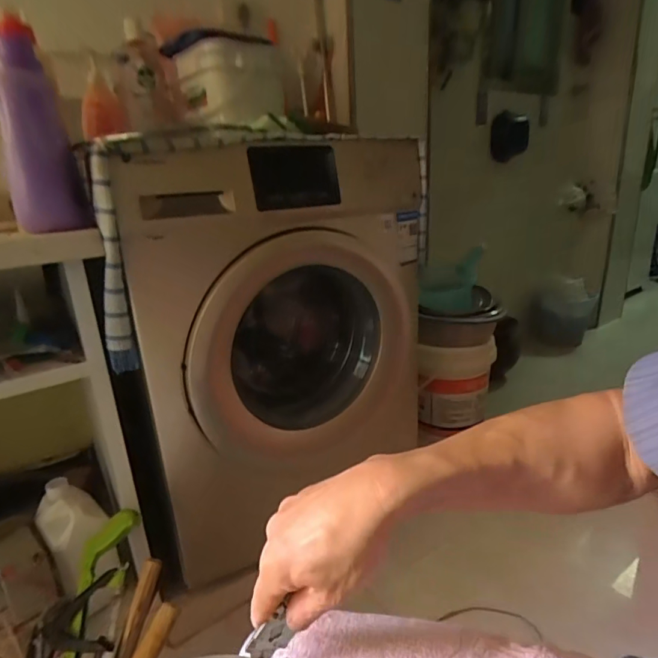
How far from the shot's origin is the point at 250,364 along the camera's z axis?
1243 mm

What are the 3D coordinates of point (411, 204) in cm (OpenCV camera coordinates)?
(17.9, -27.1, 97.8)

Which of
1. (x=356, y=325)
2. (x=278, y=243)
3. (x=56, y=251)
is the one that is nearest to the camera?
(x=56, y=251)

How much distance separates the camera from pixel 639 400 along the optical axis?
32.8 centimetres

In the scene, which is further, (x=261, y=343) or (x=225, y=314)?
(x=261, y=343)

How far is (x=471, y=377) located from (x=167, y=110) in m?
1.087

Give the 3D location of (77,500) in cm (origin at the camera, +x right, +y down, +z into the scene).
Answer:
(-48.5, 33.1, 86.3)

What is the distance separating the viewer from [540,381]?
6.688 feet

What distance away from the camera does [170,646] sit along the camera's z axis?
89.5cm

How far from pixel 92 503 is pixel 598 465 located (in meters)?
0.919

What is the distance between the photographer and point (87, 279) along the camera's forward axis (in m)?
0.682

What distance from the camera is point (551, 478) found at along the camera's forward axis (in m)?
0.340

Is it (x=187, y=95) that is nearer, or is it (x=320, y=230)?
(x=320, y=230)

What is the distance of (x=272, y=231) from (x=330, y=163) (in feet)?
0.478

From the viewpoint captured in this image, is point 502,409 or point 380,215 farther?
point 502,409

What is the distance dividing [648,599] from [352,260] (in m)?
0.895

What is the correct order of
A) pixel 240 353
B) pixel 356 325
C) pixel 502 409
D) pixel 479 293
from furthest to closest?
pixel 502 409, pixel 479 293, pixel 240 353, pixel 356 325

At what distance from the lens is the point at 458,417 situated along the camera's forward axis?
1447 mm

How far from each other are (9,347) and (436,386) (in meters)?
1.112

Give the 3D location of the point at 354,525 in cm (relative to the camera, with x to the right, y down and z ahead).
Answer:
(1.7, 13.0, 29.6)

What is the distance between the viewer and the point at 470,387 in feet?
4.604

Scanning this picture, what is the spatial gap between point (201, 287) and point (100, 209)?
8.82 inches

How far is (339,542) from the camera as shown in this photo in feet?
0.965
